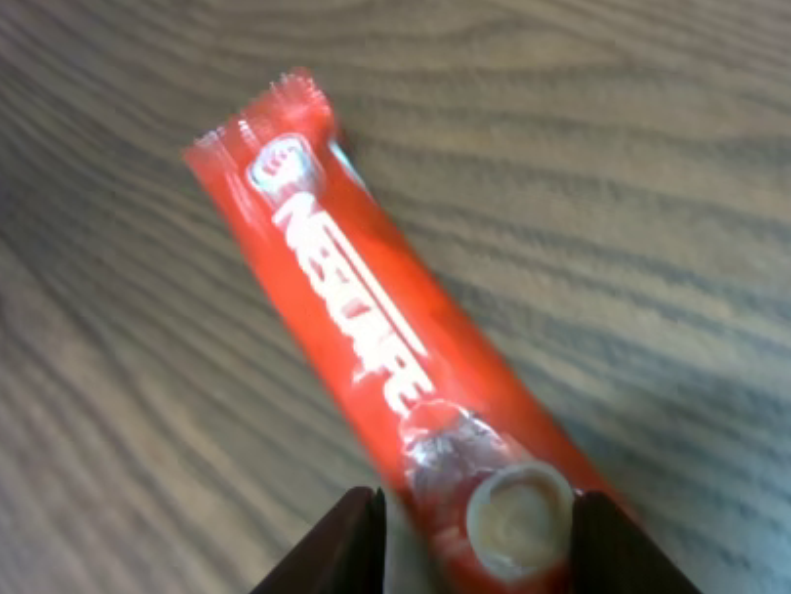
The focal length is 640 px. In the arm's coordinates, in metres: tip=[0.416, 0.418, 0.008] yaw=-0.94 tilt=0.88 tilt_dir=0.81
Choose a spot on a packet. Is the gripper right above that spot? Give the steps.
Packet: pixel (483, 469)
Going straight down, the gripper lands at: (487, 524)
Offset right in the picture ≈ 0.000 m
Offset up in the picture ≈ 0.008 m
Picture right, in the arm's axes = (cos(yaw), sin(yaw)) = (cos(-0.94), sin(-0.94)) = (0.590, -0.808)
Picture up, in the arm's axes = (-sin(yaw), cos(yaw)) = (0.808, 0.590)
Move = offset right × picture right + offset up × picture up = 0.000 × (0.590, -0.808) + 0.008 × (0.808, 0.590) = (0.006, 0.005) m
Target = tip + move = (0.416, 0.418) + (0.006, 0.005) = (0.422, 0.423) m
Distance to move = √(0.006² + 0.005²) = 0.008 m
Lined up (within 0.02 m)? 0.008 < 0.02, so yes
